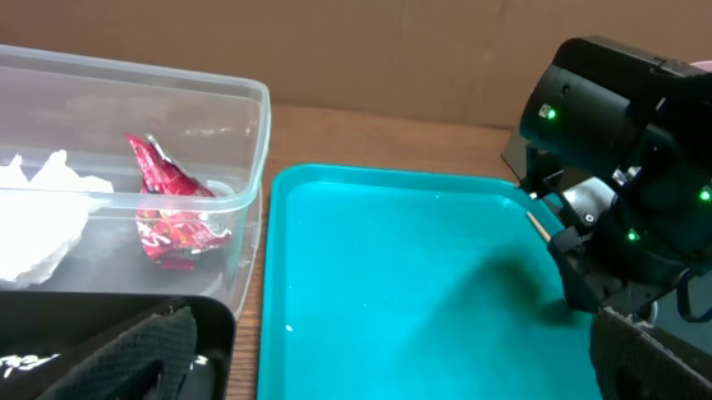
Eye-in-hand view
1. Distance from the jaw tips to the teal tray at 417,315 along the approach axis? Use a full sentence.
The forward distance from the fingertips along the gripper's axis to the teal tray at 417,315 is 17cm.
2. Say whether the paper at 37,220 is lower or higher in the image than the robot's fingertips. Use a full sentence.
The paper at 37,220 is higher in the image.
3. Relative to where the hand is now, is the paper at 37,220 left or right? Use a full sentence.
From the hand's current position, the paper at 37,220 is to the left.
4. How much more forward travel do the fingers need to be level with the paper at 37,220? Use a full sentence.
The gripper's remaining advance to be level with the paper at 37,220 is 11cm.
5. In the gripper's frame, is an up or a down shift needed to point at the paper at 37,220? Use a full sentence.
For pointing at the paper at 37,220, the required vertical shift in the end effector's frame is down.
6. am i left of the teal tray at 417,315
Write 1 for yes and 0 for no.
1
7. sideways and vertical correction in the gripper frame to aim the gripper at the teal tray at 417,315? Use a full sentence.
To line the gripper up with the teal tray at 417,315 in its own frame, it should move 2cm to the right and 16cm down.
